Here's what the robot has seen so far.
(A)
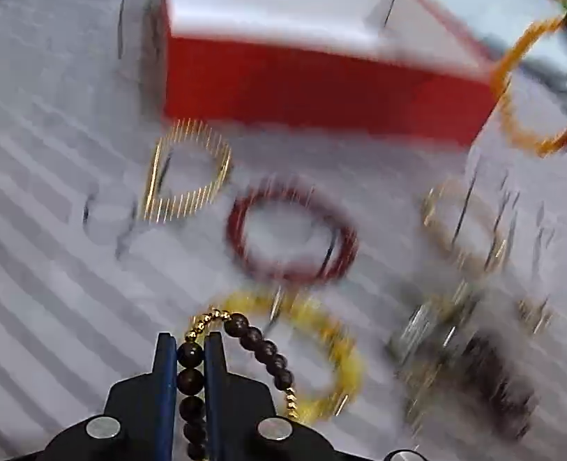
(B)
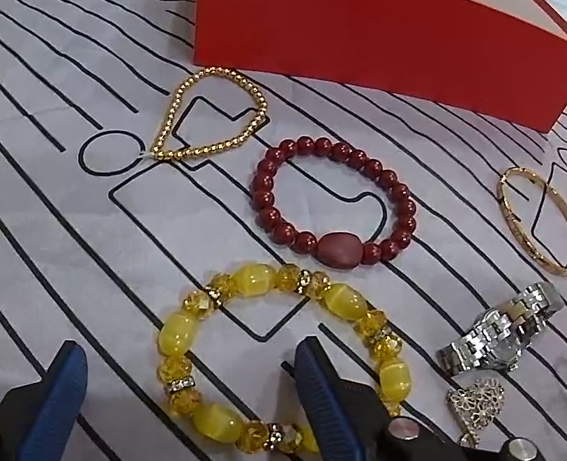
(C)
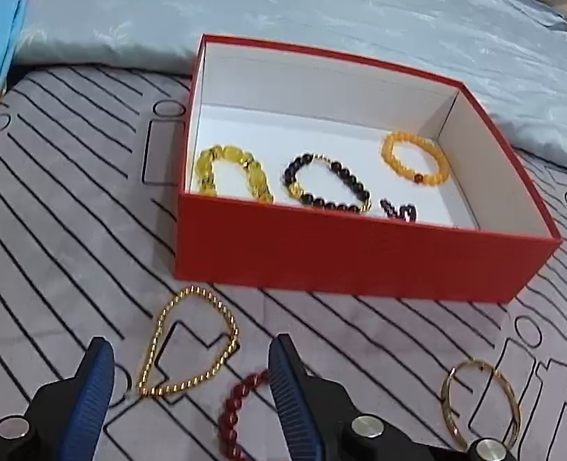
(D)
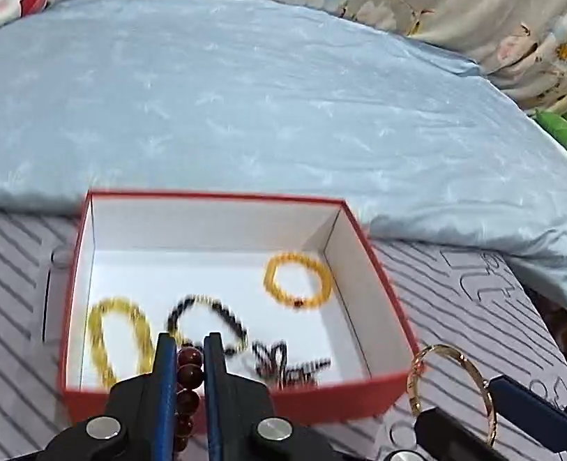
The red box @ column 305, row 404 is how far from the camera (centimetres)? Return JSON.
{"value_cm": 24.9}

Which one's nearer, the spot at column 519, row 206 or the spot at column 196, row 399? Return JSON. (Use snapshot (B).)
{"value": "spot at column 196, row 399"}

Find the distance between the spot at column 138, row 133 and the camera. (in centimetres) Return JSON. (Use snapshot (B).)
{"value_cm": 16.4}

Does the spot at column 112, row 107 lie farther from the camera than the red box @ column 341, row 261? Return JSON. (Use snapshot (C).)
{"value": true}

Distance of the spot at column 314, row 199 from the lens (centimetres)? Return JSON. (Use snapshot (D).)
{"value_cm": 38.8}

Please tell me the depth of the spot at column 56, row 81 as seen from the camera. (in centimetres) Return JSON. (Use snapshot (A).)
{"value_cm": 23.8}

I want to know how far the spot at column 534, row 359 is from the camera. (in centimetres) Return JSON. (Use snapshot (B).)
{"value_cm": 14.9}

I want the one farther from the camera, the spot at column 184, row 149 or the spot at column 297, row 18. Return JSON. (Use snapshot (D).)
{"value": "spot at column 297, row 18"}

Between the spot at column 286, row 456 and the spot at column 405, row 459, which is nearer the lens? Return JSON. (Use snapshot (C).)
{"value": "spot at column 405, row 459"}

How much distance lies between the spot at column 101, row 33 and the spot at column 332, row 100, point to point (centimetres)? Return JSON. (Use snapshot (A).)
{"value_cm": 18.5}

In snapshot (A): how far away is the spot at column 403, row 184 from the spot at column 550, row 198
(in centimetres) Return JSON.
{"value_cm": 15.7}

